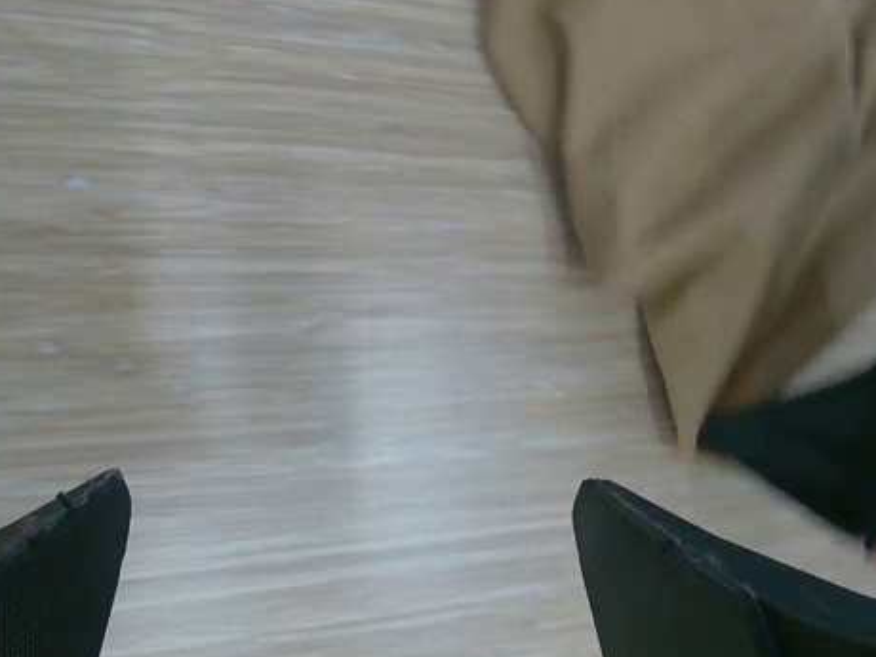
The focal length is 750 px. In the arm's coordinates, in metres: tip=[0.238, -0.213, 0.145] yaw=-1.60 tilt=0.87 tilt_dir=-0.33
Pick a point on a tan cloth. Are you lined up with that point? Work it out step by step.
Tan cloth: at (764, 128)
Where the gripper would land if it went straight down: (241, 436)
Gap right in the image ≈ 0.188 m
Gap up in the image ≈ 0.116 m
Image right, in the arm's axes = (cos(yaw), sin(yaw)) = (cos(-1.60), sin(-1.60)) = (-0.029, -1.000)
Image up, in the arm's axes = (-sin(yaw), cos(yaw)) = (1.000, -0.029)
Move = gap right × image right + gap up × image up = 0.188 × (-0.029, -1.000) + 0.116 × (1.000, -0.029) = (0.111, -0.191) m
New position = tip + move = (0.238, -0.213) + (0.111, -0.191) = (0.349, -0.404) m
Length of the move = √(0.111² + (-0.191)²) = 0.221 m
Lined up (within 0.02 m)? 0.221 ≥ 0.02, so no
